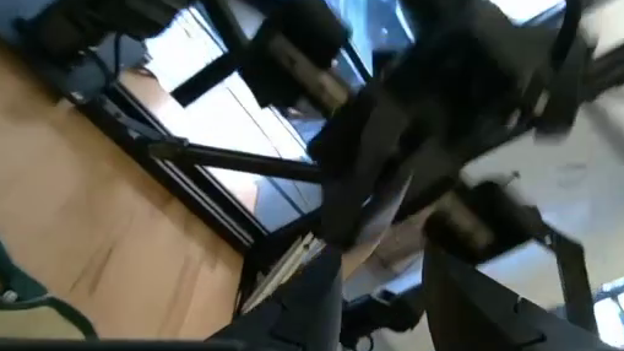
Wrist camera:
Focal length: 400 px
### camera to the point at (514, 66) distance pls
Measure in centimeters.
18.4 cm

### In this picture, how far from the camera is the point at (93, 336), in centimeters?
35.0 cm

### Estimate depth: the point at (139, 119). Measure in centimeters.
53.1 cm

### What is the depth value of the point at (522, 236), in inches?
8.3 in

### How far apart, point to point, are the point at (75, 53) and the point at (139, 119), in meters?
0.106 m

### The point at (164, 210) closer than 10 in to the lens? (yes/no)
no

